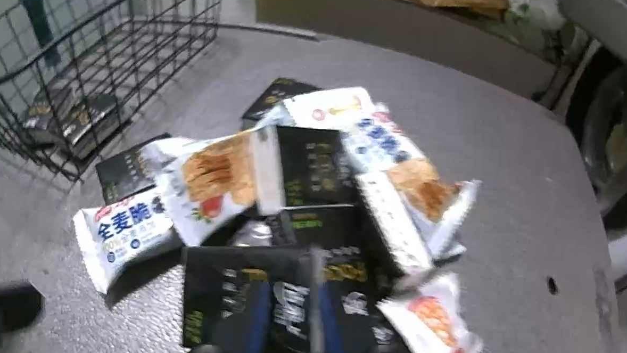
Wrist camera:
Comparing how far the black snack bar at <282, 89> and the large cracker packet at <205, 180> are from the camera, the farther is the black snack bar.
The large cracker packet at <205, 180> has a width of 5.1 centimetres.
